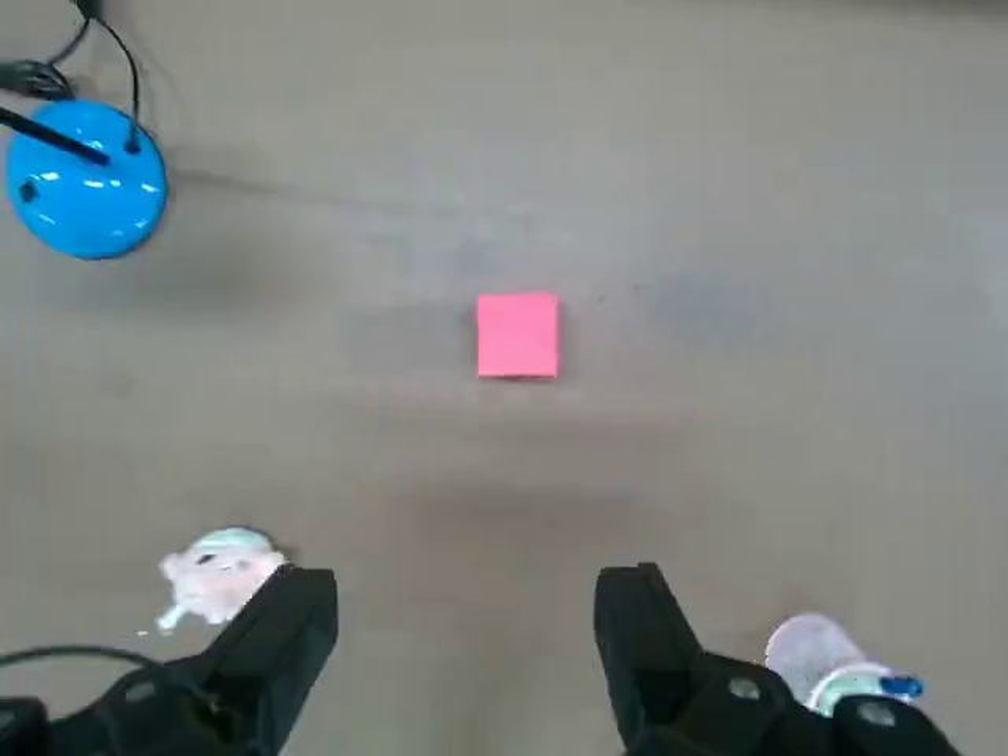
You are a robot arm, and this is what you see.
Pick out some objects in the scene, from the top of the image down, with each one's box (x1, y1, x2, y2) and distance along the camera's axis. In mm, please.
- blue round lamp base: [6, 101, 169, 260]; 532 mm
- pink sticky note pad: [477, 291, 559, 378]; 465 mm
- clear plastic cup: [765, 614, 893, 717]; 579 mm

